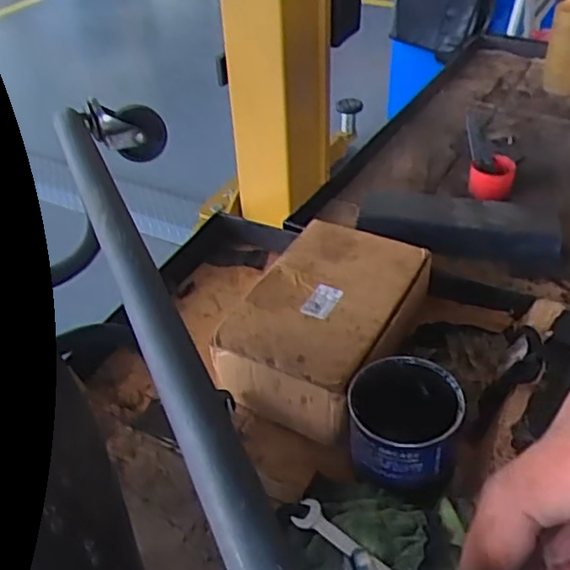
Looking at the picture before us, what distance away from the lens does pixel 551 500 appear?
0.184 m

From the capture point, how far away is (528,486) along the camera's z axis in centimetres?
18.6

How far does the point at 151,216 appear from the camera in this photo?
2.202m

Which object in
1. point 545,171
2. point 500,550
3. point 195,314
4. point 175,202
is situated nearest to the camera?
point 500,550

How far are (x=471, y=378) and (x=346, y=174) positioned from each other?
0.443 m

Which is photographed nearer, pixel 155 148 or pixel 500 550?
pixel 500 550

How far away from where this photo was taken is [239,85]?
6.078 feet

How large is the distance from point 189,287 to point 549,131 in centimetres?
71.2

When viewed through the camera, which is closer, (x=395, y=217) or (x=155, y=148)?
(x=155, y=148)

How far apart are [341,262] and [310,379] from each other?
0.576ft

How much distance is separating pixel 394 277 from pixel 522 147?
0.504 m

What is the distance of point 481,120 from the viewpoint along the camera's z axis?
3.785 feet

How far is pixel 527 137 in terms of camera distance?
1089 mm

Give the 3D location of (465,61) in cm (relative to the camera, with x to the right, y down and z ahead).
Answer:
(38.3, -47.4, 131.8)

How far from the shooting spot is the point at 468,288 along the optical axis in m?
0.754

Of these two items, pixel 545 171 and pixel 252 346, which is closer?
pixel 252 346

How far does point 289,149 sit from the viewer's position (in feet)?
7.048

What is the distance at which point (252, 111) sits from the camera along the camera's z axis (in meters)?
1.944

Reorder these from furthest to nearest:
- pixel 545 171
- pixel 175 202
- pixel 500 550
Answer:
1. pixel 175 202
2. pixel 545 171
3. pixel 500 550

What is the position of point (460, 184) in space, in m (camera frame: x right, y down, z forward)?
(0.284, -0.163, 1.006)

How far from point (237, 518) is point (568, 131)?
1.114m

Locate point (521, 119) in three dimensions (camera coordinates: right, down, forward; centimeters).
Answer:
(43.8, -30.7, 115.2)

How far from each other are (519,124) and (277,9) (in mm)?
845
